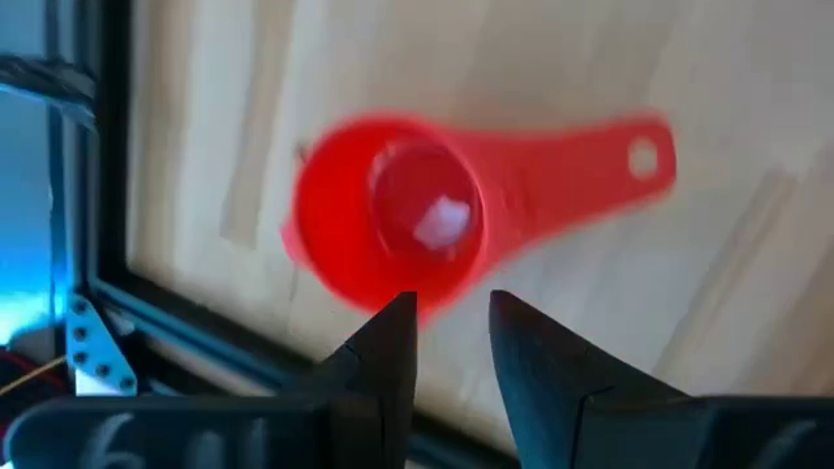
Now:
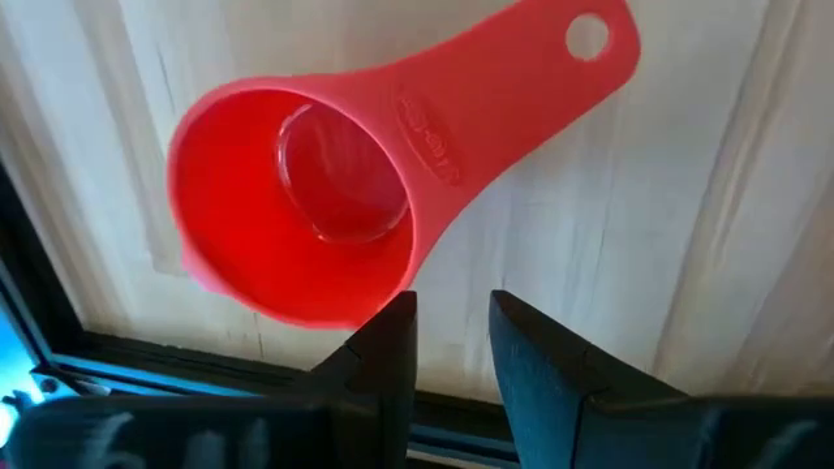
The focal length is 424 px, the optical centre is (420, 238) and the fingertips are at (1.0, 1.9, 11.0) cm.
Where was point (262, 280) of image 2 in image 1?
[336, 266]
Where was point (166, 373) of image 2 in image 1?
[194, 324]
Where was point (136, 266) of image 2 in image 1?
[202, 226]
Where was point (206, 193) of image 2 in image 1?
[321, 184]
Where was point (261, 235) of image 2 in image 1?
[343, 228]
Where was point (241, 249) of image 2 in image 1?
[327, 234]
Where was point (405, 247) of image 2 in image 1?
[459, 266]
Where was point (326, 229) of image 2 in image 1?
[387, 239]
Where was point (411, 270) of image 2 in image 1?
[466, 285]
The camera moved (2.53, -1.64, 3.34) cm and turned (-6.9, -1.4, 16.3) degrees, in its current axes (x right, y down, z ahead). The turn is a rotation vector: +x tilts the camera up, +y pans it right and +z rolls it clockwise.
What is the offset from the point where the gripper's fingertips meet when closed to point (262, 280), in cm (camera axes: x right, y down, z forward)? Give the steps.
In image 1: (336, 266)
Lens distortion: small
With the camera's turn undone = (336, 266) rotated by (6.9, 1.4, -16.3) degrees = (351, 236)
Parallax in x = 351 − 262 = 89 px
Pixels from centre = 351 − 420 = -69 px
Depth = (focal length × move right − pixels from centre × move ahead) ÷ parallax = (424 × 2.53 − (-69) × 3.34) ÷ 89 = (1072.72 − (-230.46)) ÷ 89 = 1303.18 ÷ 89 = 14.6 cm
Right of the camera = (x − centre x) × depth ÷ focal length = (262 − 420) × 14.6 ÷ 424 = -5.4 cm
Down from the camera = (y − centre y) × depth ÷ focal length = (280 − 238) × 14.6 ÷ 424 = 1.4 cm
From the fingertips = (right, down, depth) − fingertips = (-5.4, 1.4, 14.6) − (1.0, 1.9, 11.0) = (-6.4, -0.5, 3.6) cm
Between the fingers? no
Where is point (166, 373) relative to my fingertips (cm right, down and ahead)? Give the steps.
In image 1: (194, 324)
Lens distortion: small
With the camera's turn undone = (194, 324) rotated by (6.9, 1.4, -16.3) degrees = (237, 328)
Parallax in x = 237 − 166 = 71 px
Pixels from centre = 237 − 420 = -183 px
Depth = (focal length × move right − pixels from centre × move ahead) ÷ parallax = (424 × 2.53 − (-183) × 3.34) ÷ 71 = (1072.72 − (-611.22)) ÷ 71 = 1683.94 ÷ 71 = 23.7 cm
Right of the camera ≈ -14.4 cm
Down from the camera ≈ 7.7 cm
From the fingertips = (right, down, depth) − fingertips = (-14.4, 7.7, 23.7) − (1.0, 1.9, 11.0) = (-15.4, 5.8, 12.7) cm
Between the fingers? no
